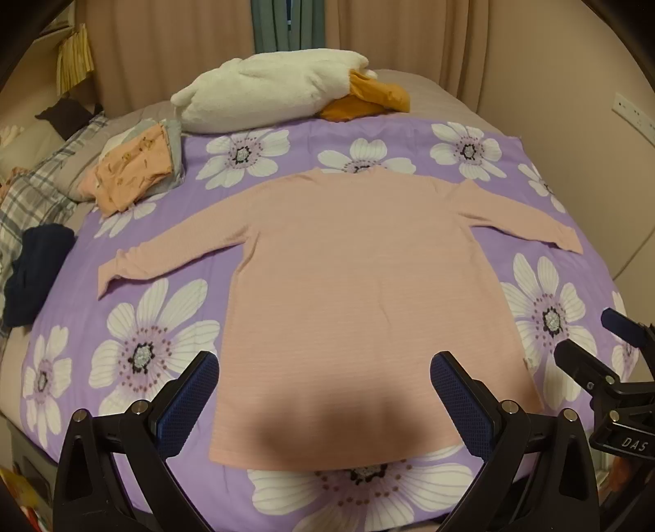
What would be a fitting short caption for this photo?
Pink top laid out on a floral bed

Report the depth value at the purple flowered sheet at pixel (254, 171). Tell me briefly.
It's roughly 51.6 centimeters from the lens.

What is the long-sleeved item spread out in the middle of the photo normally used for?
It is normally worn on the upper body as clothing.

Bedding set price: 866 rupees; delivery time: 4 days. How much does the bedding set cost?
The bedding set costs 866 rupees.

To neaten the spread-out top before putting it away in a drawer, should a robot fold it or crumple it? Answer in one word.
Fold

